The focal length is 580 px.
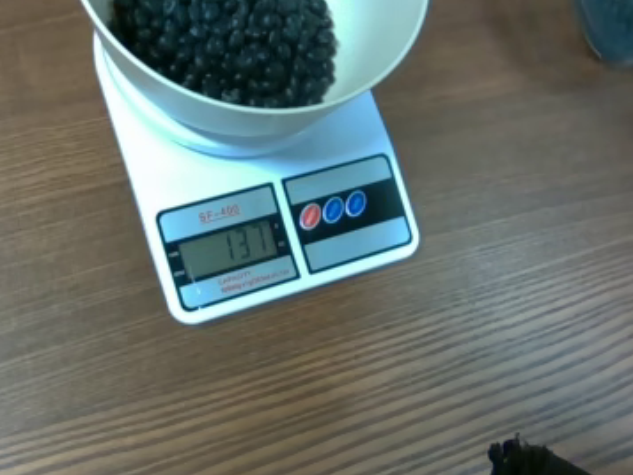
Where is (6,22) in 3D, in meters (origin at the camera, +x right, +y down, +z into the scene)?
(-0.181, -0.126, 0.321)

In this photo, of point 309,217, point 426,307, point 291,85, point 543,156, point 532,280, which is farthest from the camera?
point 543,156

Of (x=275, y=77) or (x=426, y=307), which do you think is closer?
(x=275, y=77)

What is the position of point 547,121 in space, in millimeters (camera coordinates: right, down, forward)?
(155, -79, 419)

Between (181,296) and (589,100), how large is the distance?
1.056 feet

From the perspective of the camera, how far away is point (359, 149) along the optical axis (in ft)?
1.12

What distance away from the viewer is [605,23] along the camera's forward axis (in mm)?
426

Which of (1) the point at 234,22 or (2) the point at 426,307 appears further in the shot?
(2) the point at 426,307

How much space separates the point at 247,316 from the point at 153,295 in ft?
0.18

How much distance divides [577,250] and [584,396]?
0.09 metres

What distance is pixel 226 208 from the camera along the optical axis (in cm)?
31.0

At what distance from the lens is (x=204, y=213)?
1.003 ft

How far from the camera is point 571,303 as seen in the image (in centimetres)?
38.8

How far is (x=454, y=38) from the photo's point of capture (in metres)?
0.41

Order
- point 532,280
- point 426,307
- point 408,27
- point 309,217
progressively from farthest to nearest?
point 532,280 → point 426,307 → point 309,217 → point 408,27

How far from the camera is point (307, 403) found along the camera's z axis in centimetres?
31.9

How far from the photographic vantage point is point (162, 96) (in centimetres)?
24.6

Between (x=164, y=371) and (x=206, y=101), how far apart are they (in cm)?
14.8

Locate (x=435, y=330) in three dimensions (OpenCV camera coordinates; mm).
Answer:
(70, 56, 354)

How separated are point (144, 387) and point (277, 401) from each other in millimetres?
73

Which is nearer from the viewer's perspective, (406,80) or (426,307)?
(426,307)

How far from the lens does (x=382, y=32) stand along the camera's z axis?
1.003ft

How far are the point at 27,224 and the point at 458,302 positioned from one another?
0.26m
